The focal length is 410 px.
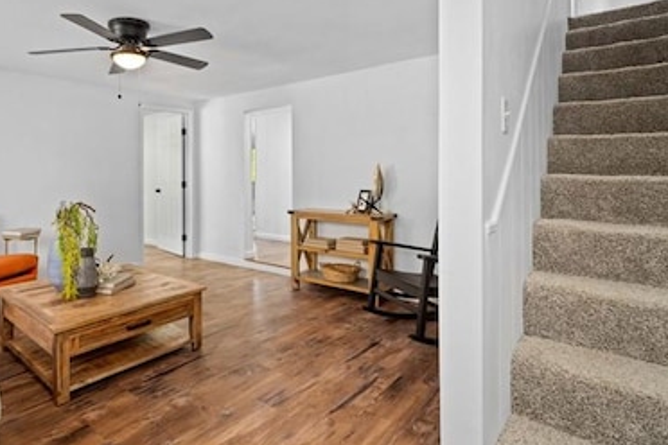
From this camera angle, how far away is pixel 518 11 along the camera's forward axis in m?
1.89

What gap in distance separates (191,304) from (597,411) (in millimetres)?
1960

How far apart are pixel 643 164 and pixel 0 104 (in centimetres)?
482

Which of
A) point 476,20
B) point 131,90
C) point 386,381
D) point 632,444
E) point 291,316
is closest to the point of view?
point 476,20

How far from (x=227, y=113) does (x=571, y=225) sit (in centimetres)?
413

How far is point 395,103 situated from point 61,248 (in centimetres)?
320

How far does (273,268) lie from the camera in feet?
16.3

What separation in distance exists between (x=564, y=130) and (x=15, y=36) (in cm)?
375

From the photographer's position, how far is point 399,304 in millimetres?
3734

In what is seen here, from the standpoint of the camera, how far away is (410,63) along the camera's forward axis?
158 inches

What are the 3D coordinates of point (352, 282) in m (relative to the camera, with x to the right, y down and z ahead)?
(0.09, 0.53, 4.03)

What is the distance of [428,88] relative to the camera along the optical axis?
3.96 meters

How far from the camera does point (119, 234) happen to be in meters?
4.52

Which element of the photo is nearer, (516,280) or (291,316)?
(516,280)

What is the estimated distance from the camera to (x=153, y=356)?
2.38 metres

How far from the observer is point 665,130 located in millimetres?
2480

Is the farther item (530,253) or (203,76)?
(203,76)

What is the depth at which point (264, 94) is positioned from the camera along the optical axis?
15.9ft

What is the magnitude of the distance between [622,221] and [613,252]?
269 millimetres

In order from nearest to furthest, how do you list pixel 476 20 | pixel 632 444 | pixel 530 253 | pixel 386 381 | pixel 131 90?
1. pixel 476 20
2. pixel 632 444
3. pixel 530 253
4. pixel 386 381
5. pixel 131 90

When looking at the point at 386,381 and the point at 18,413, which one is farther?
the point at 386,381

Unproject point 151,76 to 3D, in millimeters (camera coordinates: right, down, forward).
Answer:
(-1936, -1545, 3896)

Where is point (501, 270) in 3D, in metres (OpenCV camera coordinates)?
(0.54, 0.15, 1.65)
